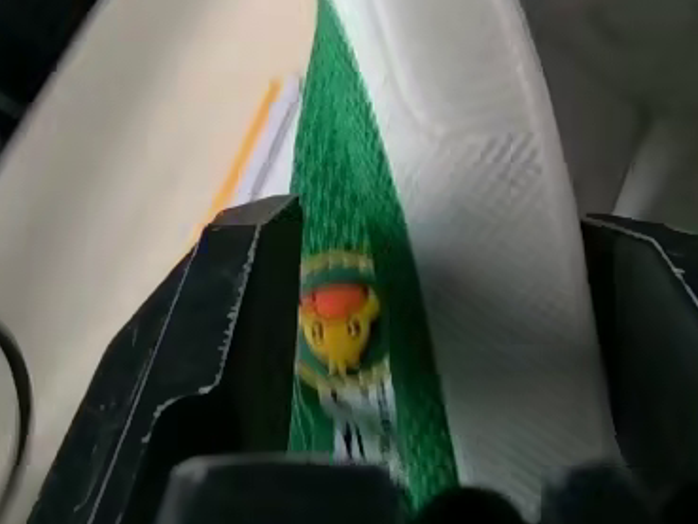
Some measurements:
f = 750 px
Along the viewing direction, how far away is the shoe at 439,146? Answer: I'd say 0.082m.
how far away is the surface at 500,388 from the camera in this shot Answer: Estimated at 0.085m.
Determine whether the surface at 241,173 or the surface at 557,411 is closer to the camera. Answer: The surface at 557,411, it seems.
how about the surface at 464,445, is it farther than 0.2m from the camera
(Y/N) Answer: N.
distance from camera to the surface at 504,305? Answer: The camera is 0.083m from the surface at 504,305.
